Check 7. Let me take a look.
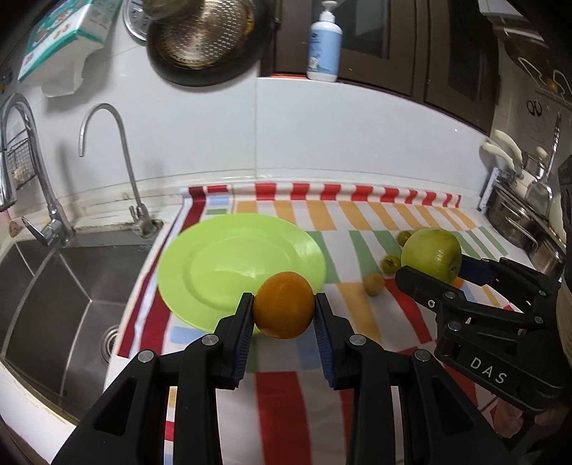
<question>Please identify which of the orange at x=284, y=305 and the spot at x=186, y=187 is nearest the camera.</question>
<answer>the orange at x=284, y=305</answer>
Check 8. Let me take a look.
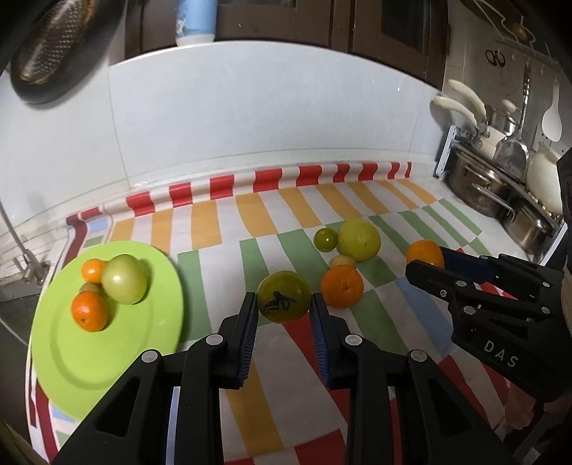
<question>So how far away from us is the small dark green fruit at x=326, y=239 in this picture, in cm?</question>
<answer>~24.8 cm</answer>
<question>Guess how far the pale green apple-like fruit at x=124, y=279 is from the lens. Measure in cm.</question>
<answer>~16.2 cm</answer>
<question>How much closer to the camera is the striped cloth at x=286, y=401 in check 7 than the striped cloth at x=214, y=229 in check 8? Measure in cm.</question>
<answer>11.7 cm</answer>
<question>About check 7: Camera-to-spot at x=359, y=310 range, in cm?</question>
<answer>~24.7 cm</answer>
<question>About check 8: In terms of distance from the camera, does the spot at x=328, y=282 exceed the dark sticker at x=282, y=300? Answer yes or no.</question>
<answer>yes</answer>
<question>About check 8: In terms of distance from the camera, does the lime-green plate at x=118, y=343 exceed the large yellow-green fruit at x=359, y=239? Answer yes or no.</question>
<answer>no</answer>
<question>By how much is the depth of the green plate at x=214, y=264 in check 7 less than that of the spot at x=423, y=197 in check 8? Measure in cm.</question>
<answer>9.5 cm</answer>
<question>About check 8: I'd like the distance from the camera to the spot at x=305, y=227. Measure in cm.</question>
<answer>~29.2 cm</answer>
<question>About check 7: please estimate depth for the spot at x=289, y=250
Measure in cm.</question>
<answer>~31.3 cm</answer>
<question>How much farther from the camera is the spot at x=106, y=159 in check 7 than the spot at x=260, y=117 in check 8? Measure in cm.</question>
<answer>5.1 cm</answer>
